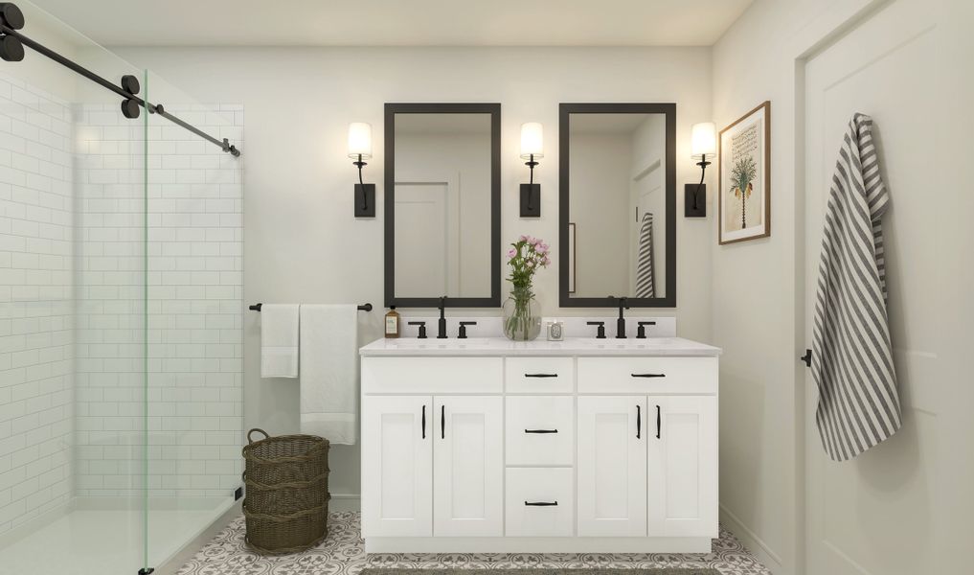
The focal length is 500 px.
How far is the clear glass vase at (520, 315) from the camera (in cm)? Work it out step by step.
Edge pixels: (522, 289), (522, 341)
True span ≈ 25.0 cm
Span in the image = 341 - 289 = 52 px
Distance = focal length * true span / span in the image = 500 * 25.0 / 52 = 240.4 cm
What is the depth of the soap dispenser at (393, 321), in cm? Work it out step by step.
Edge pixels: (392, 305), (392, 338)
True span ≈ 16.4 cm
Span in the image = 338 - 305 = 33 px
Distance = focal length * true span / span in the image = 500 * 16.4 / 33 = 248.5 cm
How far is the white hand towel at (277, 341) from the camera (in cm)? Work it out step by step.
Edge pixels: (279, 303), (279, 377)
True span ≈ 36.9 cm
Span in the image = 377 - 303 = 74 px
Distance = focal length * true span / span in the image = 500 * 36.9 / 74 = 249.3 cm
